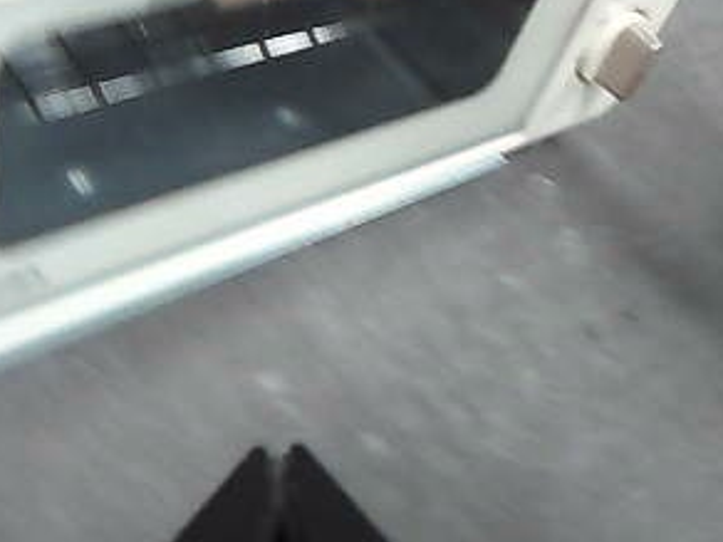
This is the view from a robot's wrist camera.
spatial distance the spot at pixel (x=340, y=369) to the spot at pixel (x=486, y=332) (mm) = 71
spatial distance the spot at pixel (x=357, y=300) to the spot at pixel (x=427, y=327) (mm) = 31
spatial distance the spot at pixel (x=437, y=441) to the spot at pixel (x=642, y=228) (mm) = 176
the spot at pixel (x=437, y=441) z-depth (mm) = 435
